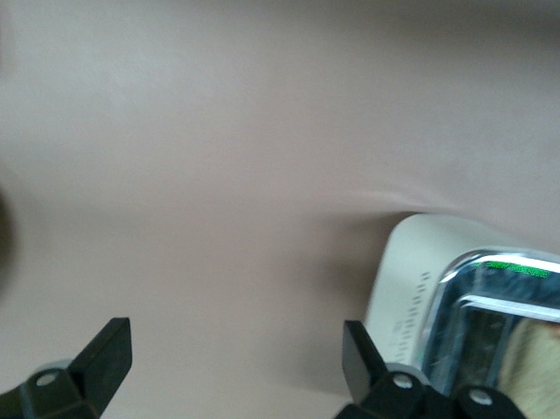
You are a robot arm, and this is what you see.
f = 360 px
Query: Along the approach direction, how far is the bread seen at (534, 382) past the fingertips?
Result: 0.157 m
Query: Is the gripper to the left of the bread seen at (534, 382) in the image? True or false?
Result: true
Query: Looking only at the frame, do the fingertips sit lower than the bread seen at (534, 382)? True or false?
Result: false
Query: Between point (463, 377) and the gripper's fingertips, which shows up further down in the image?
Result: point (463, 377)
